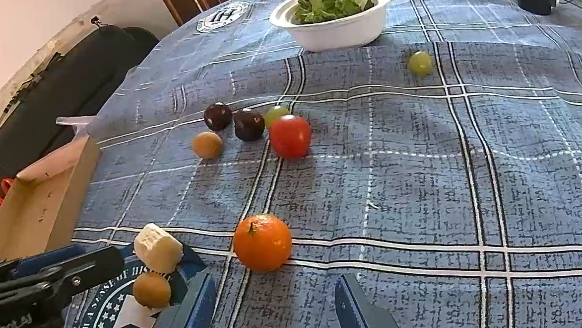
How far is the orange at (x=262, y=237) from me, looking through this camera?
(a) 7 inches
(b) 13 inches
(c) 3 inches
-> (a) 7 inches
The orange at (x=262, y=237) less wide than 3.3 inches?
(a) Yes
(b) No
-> (a) Yes
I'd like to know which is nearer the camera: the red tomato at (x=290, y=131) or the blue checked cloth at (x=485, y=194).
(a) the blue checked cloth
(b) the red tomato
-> (a) the blue checked cloth
